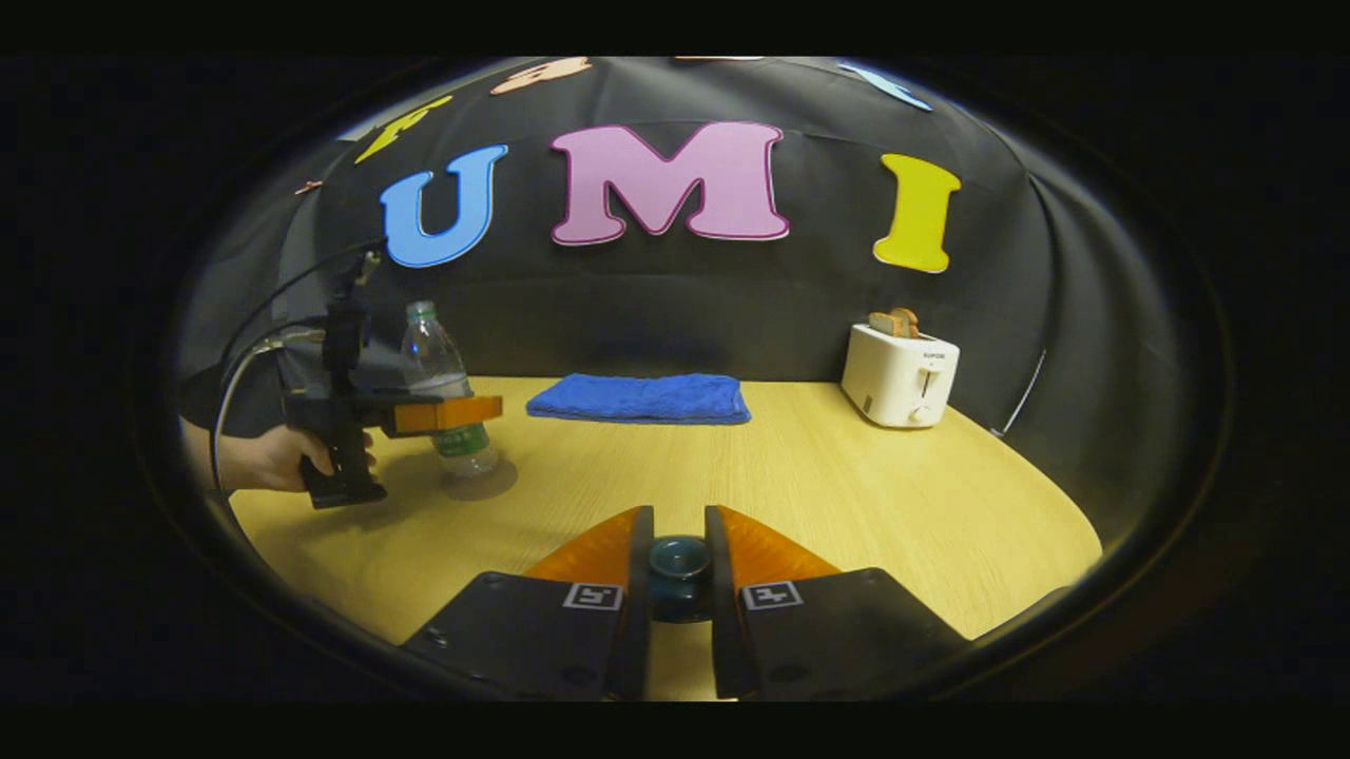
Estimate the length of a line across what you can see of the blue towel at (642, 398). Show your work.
Physical size ≈ 36.5 cm
Edges: (534, 398), (743, 399)
Apparent size = √((743 − 534)² + (399 − 398)²) = 209 px
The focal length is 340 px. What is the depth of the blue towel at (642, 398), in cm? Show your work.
Depth = focal length × physical size ÷ apparent size = 340 × 36.5 ÷ 209 = 59.4 cm
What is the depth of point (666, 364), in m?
0.659
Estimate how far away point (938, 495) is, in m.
0.297
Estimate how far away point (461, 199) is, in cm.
45.0
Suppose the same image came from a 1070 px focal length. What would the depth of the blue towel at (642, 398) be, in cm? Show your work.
Depth = focal length × physical size ÷ apparent size = 1070 × 36.5 ÷ 209 = 186.9 cm
